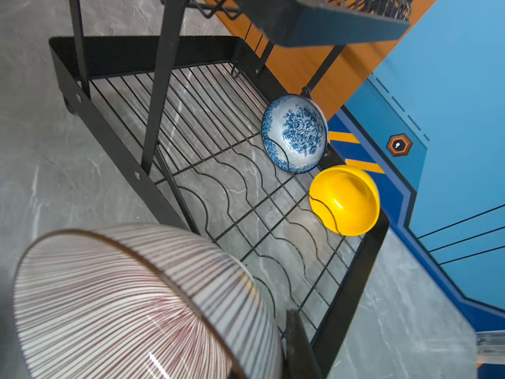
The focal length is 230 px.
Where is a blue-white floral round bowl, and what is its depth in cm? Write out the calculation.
Location: (294, 123)
Opposite edges: (262, 125), (326, 142)
Apparent size = sqrt((326 - 262)**2 + (142 - 125)**2) = 66 px
Actual size ~ 11.1 cm
Distance = focal length * actual size / apparent size = 230 * 11.1 / 66 = 38.7 cm
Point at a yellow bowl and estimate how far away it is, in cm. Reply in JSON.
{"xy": [343, 191], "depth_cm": 37.7}
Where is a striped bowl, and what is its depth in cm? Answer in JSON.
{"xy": [143, 315], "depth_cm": 11.0}
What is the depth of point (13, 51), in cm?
26.5
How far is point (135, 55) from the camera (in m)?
0.295
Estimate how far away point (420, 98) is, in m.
0.399
